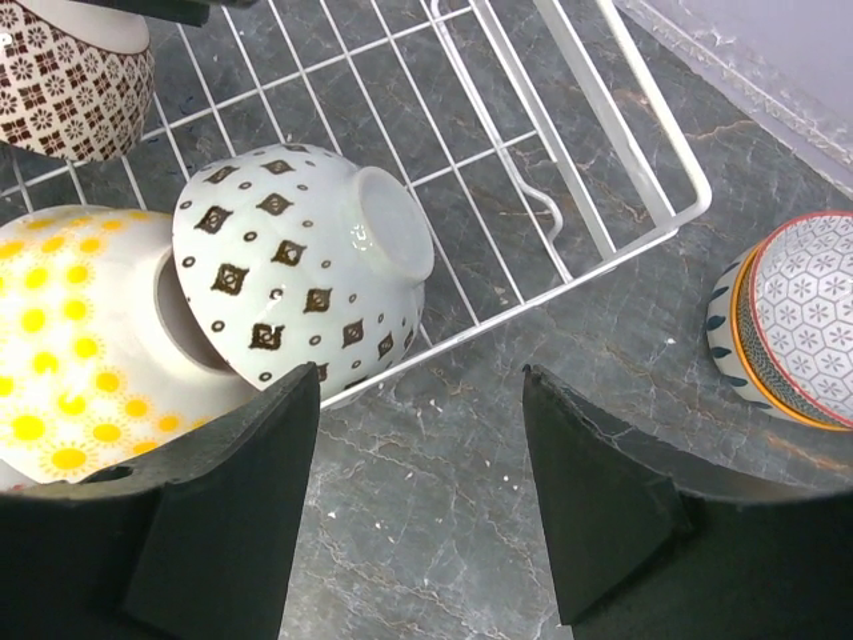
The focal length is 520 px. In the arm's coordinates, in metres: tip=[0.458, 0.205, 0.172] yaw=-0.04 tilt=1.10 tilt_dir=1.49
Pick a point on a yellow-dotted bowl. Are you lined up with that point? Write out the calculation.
Yellow-dotted bowl: at (80, 347)
Spot straight below the gripper: (399, 406)
Gap right in the image ≈ -0.106 m
Gap up in the image ≈ 0.011 m
Image right, in the arm's axes = (cos(yaw), sin(yaw)) = (cos(-0.04), sin(-0.04)) = (0.999, -0.040)
Image up, in the arm's axes = (-sin(yaw), cos(yaw)) = (0.040, 0.999)
Move = gap right × image right + gap up × image up = -0.106 × (0.999, -0.040) + 0.011 × (0.040, 0.999) = (-0.105, 0.015) m
Target = tip + move = (0.458, 0.205) + (-0.105, 0.015) = (0.353, 0.220) m
Distance to move = √((-0.105)² + 0.015²) = 0.106 m
Lined up (within 0.02 m)? 0.106 ≥ 0.02, so no
